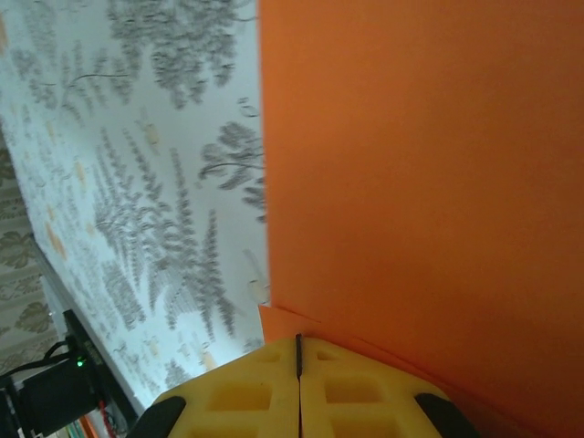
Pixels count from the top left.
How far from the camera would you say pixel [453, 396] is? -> 6.8cm.
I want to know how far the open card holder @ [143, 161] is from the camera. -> I can't tell, because I don't see any open card holder.
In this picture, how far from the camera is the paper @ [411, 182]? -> 6.3cm.
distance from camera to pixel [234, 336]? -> 13.3cm.
